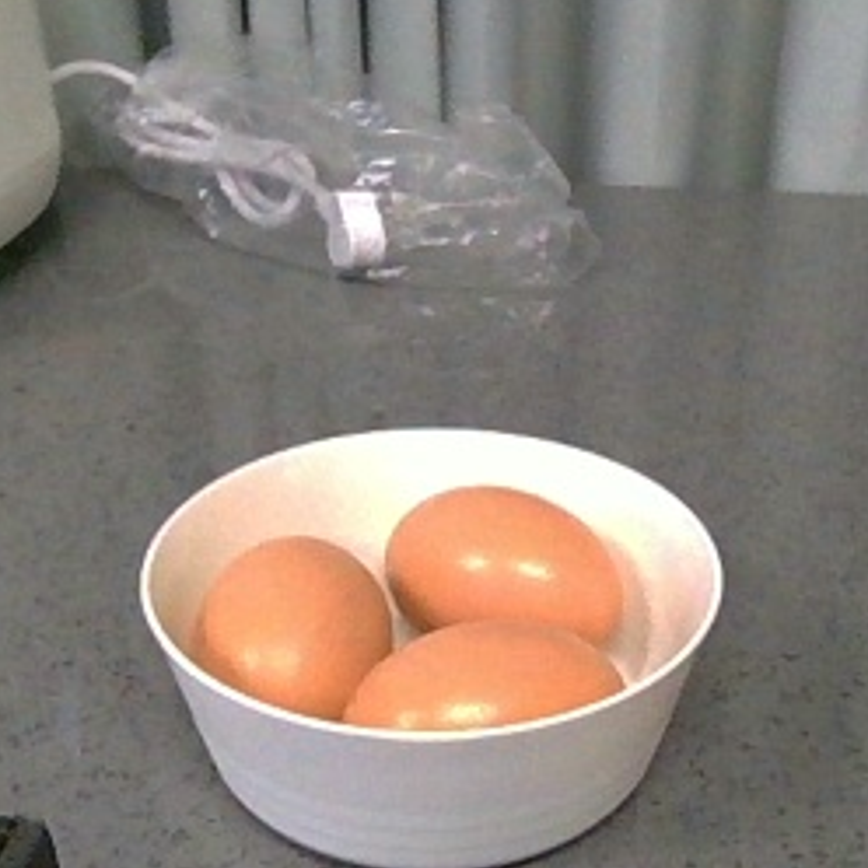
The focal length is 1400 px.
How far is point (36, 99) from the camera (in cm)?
55.2
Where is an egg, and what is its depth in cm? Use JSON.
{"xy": [463, 677], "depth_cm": 25.9}
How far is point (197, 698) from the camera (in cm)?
26.2
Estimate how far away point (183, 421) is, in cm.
45.3
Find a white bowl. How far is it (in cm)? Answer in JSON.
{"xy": [362, 796], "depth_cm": 25.2}
